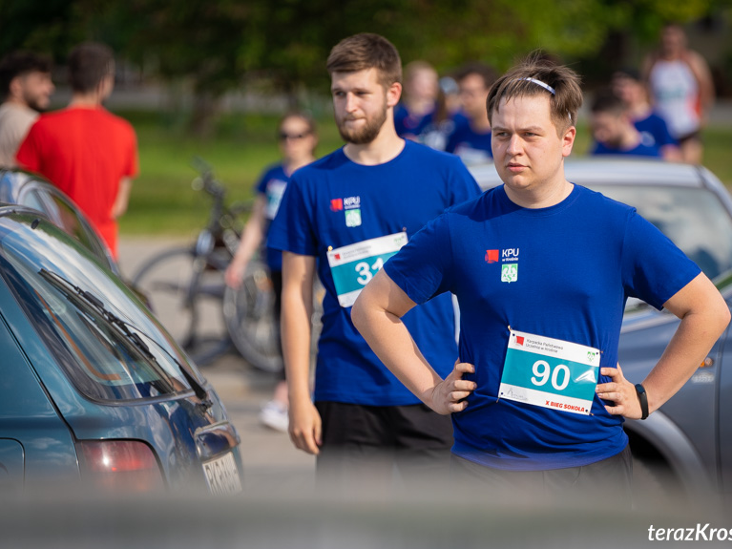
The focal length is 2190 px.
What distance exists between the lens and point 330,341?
7.97 meters

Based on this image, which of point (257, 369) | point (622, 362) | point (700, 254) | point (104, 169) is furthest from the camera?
point (257, 369)

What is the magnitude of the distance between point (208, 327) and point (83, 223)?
8943 mm

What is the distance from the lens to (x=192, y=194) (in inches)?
1686

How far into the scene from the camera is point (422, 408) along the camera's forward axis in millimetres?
7858

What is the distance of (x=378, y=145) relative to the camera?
25.9 feet

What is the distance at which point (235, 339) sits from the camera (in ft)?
56.7

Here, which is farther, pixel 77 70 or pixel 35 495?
pixel 77 70

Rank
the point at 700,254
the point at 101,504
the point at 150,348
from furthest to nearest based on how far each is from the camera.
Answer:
the point at 700,254 → the point at 150,348 → the point at 101,504

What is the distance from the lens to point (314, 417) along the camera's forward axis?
7947 mm

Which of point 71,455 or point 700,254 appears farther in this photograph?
point 700,254

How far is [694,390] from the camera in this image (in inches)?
378

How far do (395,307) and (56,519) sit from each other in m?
3.82

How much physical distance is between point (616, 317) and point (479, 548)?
3409 millimetres

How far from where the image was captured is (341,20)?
2963 centimetres

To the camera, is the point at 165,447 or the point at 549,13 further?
the point at 549,13

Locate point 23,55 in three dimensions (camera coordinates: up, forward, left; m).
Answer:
(1.55, 15.58, 2.43)

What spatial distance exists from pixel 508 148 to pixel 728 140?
62794 mm

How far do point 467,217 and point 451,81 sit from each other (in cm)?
1540

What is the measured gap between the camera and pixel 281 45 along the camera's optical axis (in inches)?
1164

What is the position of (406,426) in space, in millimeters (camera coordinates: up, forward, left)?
(-542, 7827, -143)

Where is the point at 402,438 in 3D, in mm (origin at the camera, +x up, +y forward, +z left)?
(-588, 7851, -130)

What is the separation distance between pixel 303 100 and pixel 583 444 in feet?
104
